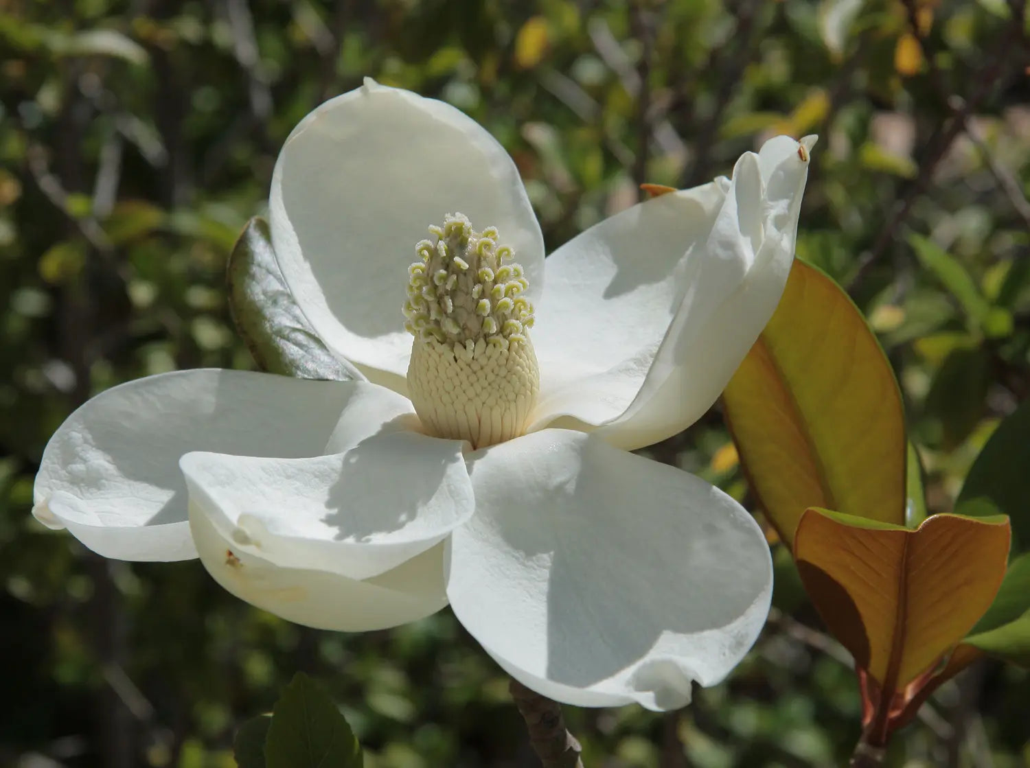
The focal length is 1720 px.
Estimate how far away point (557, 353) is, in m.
0.491
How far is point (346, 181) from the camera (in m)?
0.491
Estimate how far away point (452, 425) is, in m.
0.458
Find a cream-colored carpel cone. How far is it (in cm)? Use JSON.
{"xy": [470, 337], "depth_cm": 45.5}
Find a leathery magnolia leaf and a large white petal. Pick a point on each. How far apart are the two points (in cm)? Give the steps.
Leathery magnolia leaf: pixel (818, 410), depth ≈ 45.4 cm
Large white petal: pixel (172, 422), depth ≈ 45.0 cm
Difference across the image ≈ 16.9 cm
Depth difference = 45.4 − 45.0 = 0.4 cm
Distance = √(difference across the image² + depth difference²) = √(16.9² + 0.4²) = 16.9 cm
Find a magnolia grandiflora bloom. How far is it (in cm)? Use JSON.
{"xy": [467, 415], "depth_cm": 45.6}
